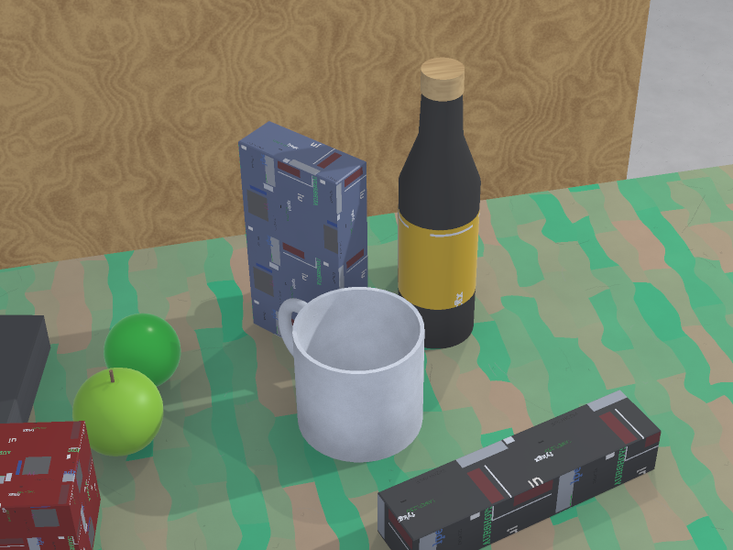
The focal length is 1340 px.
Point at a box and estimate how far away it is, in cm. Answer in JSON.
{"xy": [300, 219], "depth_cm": 95.8}
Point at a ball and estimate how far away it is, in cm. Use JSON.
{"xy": [144, 346], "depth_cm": 97.1}
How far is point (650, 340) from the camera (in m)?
1.044
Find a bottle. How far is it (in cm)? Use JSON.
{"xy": [440, 212], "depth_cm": 95.7}
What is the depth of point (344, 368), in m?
1.009
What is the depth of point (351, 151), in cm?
146.7
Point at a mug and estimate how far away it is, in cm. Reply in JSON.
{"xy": [350, 399], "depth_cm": 90.9}
